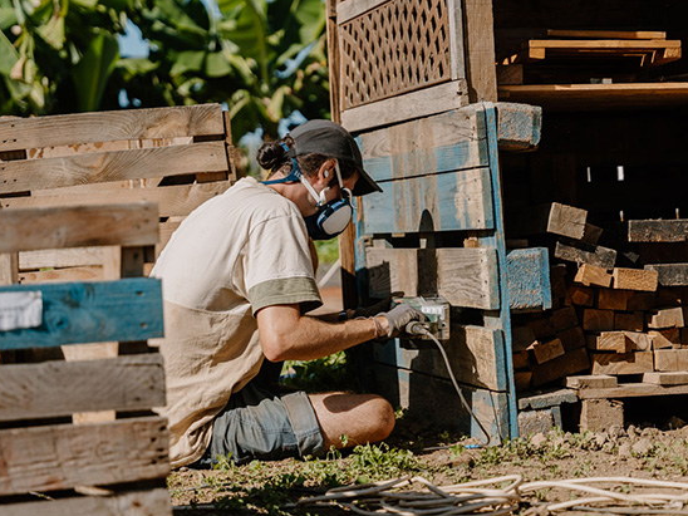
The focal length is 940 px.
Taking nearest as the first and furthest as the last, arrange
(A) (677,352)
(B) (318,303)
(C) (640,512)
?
(C) (640,512), (B) (318,303), (A) (677,352)

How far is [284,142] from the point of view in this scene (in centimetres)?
517

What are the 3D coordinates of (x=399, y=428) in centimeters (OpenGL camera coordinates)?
(34, -103, -567)

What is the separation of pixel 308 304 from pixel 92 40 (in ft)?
36.5

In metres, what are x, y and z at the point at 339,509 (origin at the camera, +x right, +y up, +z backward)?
(-0.02, -1.08, -4.04)

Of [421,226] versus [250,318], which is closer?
[250,318]

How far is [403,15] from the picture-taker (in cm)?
573

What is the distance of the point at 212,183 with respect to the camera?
627 cm

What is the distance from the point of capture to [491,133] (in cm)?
496

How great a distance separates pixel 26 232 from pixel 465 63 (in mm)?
2986

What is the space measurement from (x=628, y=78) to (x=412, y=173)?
1.68m

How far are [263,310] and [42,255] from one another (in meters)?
2.78

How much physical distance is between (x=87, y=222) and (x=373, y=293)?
3.67 m

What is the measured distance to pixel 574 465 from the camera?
4.61 m

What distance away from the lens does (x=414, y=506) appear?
3.89m

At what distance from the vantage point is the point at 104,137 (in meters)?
6.31

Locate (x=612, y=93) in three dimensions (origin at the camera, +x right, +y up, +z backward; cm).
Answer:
(155, 95, -540)

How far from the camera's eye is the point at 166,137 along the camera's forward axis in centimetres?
626

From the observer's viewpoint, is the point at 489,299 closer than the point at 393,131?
Yes

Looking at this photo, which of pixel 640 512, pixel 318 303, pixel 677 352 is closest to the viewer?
pixel 640 512

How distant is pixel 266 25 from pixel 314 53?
1116 mm

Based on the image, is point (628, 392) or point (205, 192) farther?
point (205, 192)

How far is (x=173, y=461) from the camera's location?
4.78 meters
